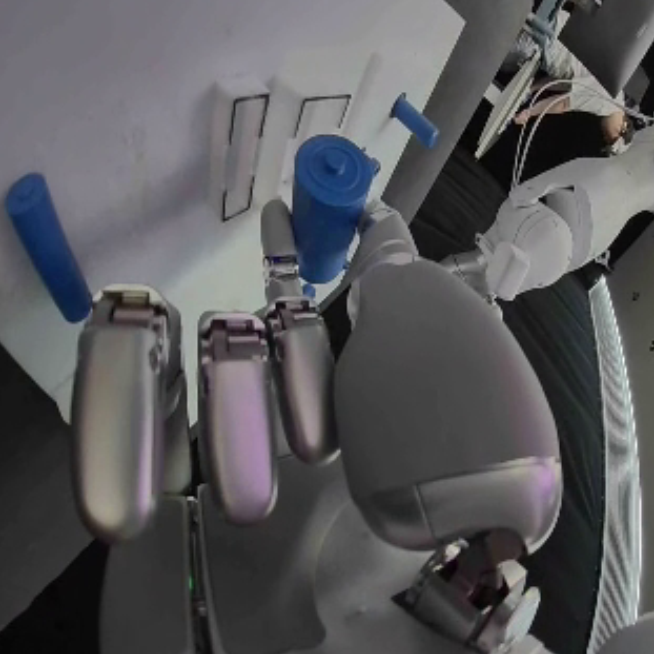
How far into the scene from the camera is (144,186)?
9.8 cm

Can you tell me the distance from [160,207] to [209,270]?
0.063 meters

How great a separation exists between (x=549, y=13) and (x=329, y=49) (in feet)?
4.420

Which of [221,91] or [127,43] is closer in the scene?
[127,43]

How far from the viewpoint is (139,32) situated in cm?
5.7

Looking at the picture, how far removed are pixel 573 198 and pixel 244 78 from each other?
0.390 metres

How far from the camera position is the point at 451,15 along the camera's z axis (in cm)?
17.7

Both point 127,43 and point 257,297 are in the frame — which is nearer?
point 127,43

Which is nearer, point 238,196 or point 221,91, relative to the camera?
point 221,91

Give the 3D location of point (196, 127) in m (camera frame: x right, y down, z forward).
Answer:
(-0.056, -0.065, 0.099)

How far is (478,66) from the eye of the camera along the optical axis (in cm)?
33.4

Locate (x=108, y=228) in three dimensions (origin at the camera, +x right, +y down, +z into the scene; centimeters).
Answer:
(-9.2, -3.0, 9.5)

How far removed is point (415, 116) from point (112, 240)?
22.1cm

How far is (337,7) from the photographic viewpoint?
10.3 cm

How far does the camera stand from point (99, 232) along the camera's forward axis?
0.092 m

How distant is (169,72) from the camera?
0.243 ft

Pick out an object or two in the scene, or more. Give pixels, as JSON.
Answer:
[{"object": "cylinder", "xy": [329, 200]}, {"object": "blue peg", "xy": [49, 249]}]

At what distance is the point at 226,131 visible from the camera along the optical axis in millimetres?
101
